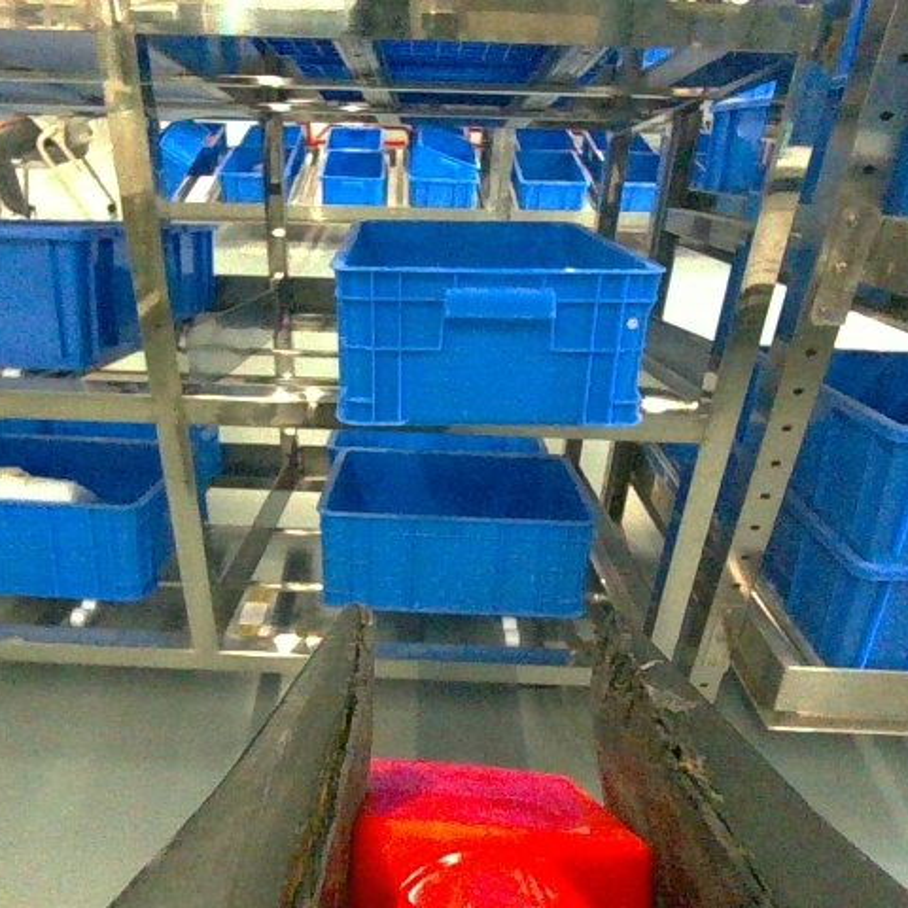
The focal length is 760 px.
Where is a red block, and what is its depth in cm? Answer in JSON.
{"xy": [488, 844], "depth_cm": 7.7}
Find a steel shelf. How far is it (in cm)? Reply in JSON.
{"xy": [154, 341], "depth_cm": 85.8}
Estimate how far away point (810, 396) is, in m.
0.880
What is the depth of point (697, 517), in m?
0.958
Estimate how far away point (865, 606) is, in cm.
91.5
